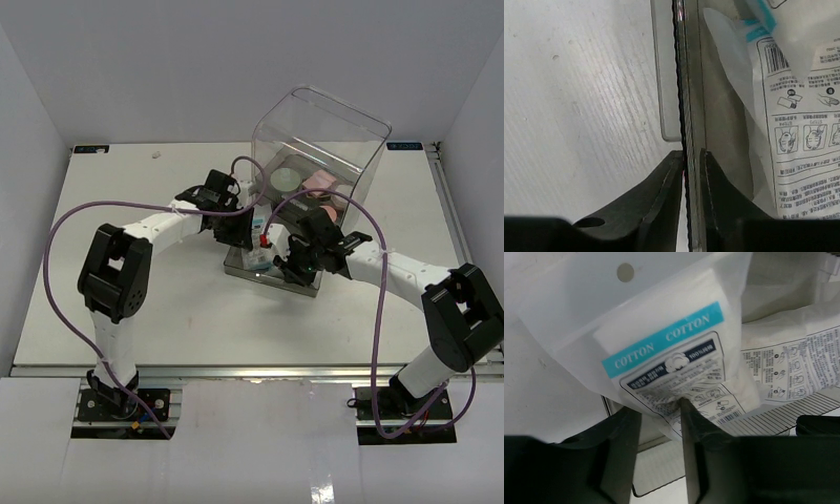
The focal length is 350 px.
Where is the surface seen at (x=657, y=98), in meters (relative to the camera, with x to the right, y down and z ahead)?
(-0.007, -0.015, 0.194)

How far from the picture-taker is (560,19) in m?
0.19

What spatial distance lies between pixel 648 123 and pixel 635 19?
2.23 inches

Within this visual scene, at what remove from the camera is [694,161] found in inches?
7.81

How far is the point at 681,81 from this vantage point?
0.19 metres

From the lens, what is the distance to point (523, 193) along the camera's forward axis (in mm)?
215

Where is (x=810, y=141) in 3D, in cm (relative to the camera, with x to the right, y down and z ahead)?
(5.8, 0.6, 14.1)

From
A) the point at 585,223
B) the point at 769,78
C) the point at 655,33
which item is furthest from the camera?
the point at 655,33

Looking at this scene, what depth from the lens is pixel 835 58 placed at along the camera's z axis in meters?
0.14

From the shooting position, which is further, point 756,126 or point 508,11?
point 508,11

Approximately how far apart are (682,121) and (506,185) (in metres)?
0.11

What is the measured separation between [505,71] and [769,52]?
0.469 feet

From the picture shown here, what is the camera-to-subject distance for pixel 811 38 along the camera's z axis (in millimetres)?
132

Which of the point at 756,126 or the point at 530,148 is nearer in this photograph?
the point at 756,126

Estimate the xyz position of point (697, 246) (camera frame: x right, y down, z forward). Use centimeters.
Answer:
(1.6, 7.4, 21.3)

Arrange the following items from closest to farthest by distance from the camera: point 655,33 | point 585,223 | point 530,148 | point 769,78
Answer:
point 585,223 < point 769,78 < point 655,33 < point 530,148

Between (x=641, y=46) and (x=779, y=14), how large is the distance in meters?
0.08

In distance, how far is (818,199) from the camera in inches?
5.71

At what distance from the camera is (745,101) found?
0.481ft

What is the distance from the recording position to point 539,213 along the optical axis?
217 mm

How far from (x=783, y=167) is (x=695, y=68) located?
7.3cm

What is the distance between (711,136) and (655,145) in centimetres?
3.2

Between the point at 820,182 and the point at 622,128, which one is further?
the point at 622,128
